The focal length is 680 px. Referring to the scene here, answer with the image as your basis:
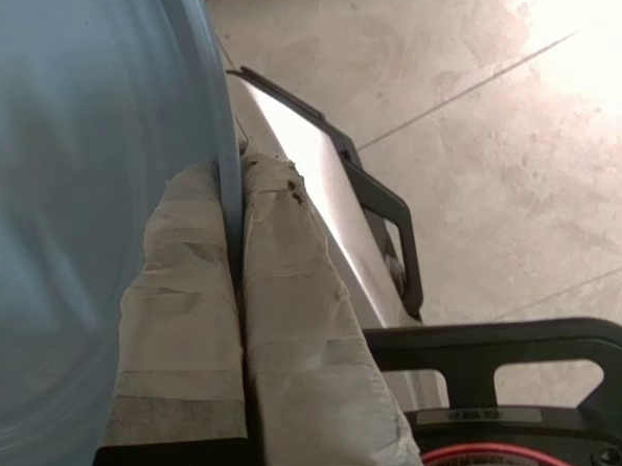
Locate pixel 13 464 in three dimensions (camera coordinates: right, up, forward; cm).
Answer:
(-8.3, -6.5, 17.9)

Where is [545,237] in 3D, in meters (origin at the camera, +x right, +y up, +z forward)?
(0.330, -0.006, 1.064)

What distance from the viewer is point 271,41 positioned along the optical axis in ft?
3.459

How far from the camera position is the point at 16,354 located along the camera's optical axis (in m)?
0.183

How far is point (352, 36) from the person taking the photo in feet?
3.401

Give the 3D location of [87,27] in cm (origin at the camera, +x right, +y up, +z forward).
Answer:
(-5.2, 4.8, 15.0)

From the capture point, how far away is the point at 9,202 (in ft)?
0.567

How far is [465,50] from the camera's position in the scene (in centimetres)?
101.9

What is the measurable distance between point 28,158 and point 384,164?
0.929 meters

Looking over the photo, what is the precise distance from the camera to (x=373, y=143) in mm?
1068

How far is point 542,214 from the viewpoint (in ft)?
3.464

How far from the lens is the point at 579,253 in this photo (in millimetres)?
1061

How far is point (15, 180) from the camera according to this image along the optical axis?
0.171 metres

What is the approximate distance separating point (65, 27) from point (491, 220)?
3.184ft

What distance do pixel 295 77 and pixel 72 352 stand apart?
3.031 ft
